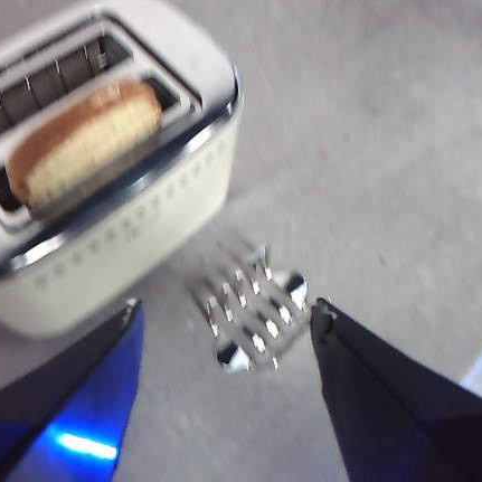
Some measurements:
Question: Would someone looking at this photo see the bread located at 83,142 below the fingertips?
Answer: No.

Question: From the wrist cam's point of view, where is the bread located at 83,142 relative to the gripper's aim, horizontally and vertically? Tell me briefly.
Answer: You'd go 0.088m left and 0.005m up.

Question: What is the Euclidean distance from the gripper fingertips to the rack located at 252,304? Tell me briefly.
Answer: It's 0.365m.

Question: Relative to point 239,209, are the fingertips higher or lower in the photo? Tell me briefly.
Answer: The fingertips are lower in the photo.

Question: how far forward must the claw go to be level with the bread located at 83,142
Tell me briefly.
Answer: Approximately 0.189m.

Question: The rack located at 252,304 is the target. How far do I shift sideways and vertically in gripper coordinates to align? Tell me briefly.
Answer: The gripper should go 0.023m right and 0.183m down.

